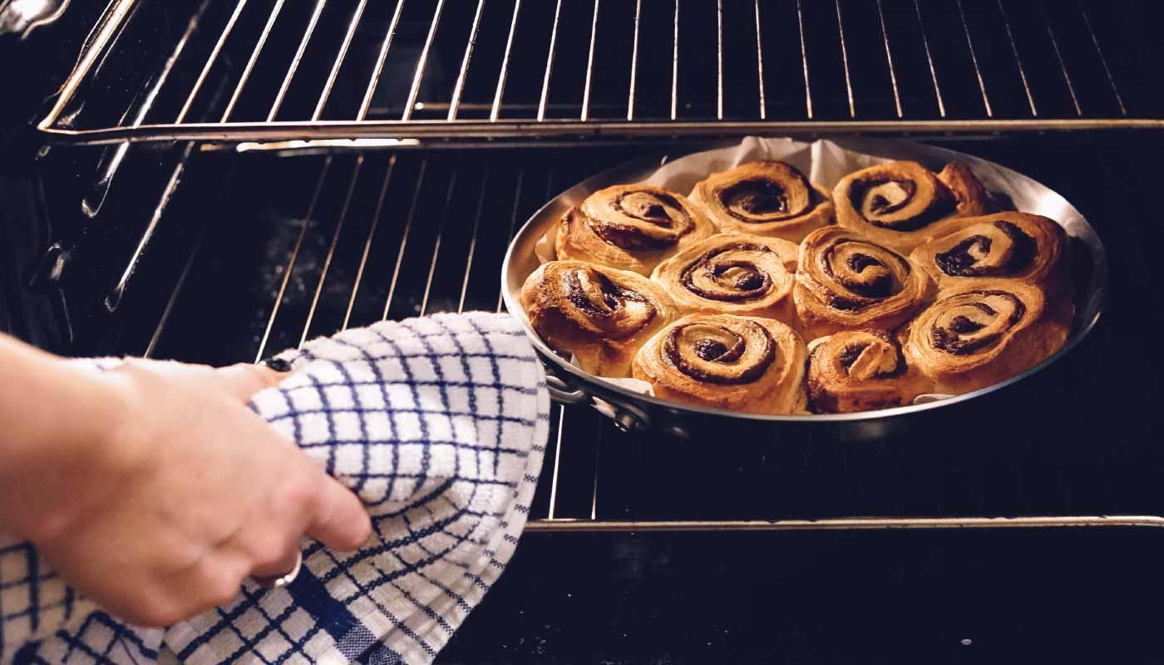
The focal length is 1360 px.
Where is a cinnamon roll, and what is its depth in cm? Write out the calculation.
Position in the image: (983, 334)
Edges: (905, 354), (1067, 318)
Size in the image = sqrt((1067 - 905)^2 + (354 - 318)^2) = 166 px
Actual size: about 7.5 cm
Distance from the camera = focal length * actual size / size in the image = 1360 * 7.5 / 166 = 61.4 cm
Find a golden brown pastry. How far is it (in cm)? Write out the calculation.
Position in the image: (727, 363)
Edges: (636, 357), (803, 371)
Size in the image = sqrt((803 - 636)^2 + (371 - 357)^2) = 168 px
Actual size: about 7.7 cm
Distance from the camera = focal length * actual size / size in the image = 1360 * 7.7 / 168 = 62.3 cm
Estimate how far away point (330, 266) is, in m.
0.772
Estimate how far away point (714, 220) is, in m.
0.711
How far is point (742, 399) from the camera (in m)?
0.599
